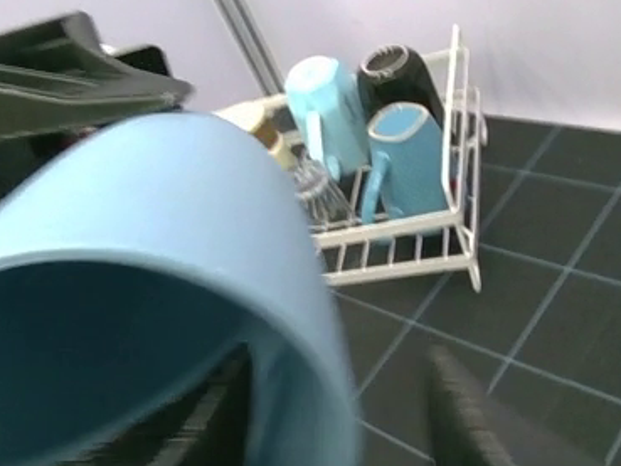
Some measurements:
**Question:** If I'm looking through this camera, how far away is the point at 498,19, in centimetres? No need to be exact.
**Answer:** ~71 cm

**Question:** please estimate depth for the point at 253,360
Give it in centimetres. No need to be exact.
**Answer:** ~15 cm

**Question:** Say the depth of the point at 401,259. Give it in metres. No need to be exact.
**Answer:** ~0.64 m

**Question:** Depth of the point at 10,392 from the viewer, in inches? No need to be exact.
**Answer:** ~5 in

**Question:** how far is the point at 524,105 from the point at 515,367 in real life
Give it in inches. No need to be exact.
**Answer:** ~14 in

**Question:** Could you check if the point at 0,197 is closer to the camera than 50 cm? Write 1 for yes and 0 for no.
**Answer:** 1

